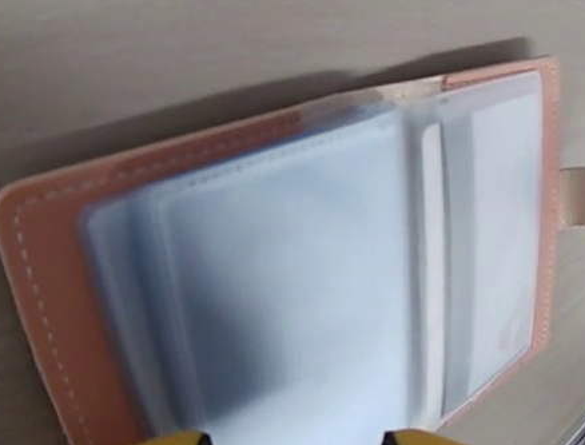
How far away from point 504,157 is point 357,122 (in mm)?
58

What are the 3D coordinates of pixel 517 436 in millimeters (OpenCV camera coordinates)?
(104, 100, 230)

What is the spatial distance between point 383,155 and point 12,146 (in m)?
0.07

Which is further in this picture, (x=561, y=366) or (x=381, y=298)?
(x=561, y=366)

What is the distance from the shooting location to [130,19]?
0.278ft

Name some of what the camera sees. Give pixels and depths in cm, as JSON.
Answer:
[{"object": "blue-grey pockets", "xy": [287, 277], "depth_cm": 10.1}]

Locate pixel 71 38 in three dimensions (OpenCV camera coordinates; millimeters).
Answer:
(-34, -28, 79)

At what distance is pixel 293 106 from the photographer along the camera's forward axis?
0.360 feet

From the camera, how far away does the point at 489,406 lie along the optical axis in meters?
0.20

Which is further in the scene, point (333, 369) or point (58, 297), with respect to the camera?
point (333, 369)

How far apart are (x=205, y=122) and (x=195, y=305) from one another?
0.03 m

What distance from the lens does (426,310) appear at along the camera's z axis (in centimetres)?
13.1

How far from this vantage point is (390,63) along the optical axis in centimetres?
12.4

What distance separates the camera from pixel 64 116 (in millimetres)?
82

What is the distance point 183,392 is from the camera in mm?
93

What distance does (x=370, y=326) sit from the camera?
0.12 metres

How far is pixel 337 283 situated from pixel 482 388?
0.284ft

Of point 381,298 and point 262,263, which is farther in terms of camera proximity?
point 381,298
